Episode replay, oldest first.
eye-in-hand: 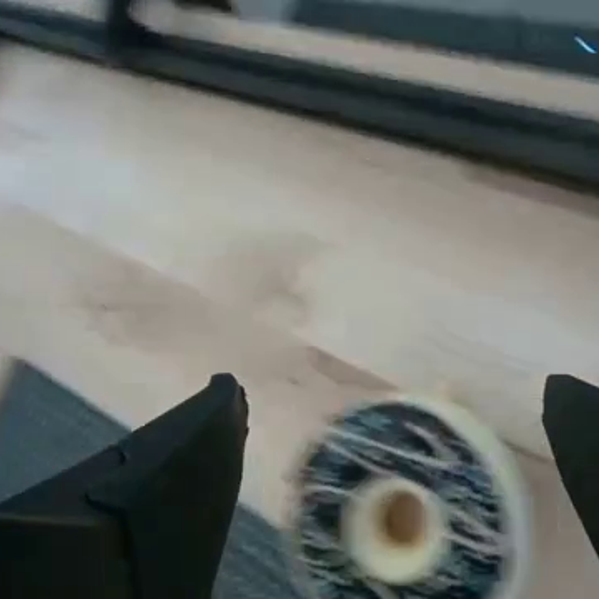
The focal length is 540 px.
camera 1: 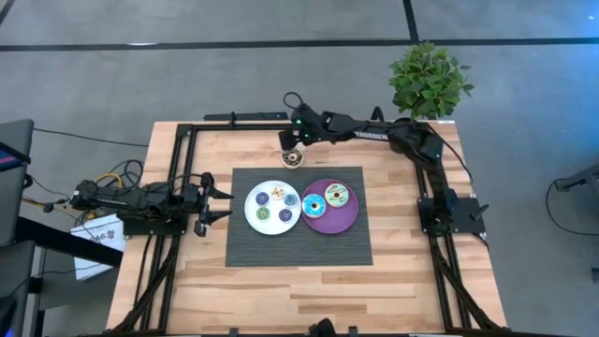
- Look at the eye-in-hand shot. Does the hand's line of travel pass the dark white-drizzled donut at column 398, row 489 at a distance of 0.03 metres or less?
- no
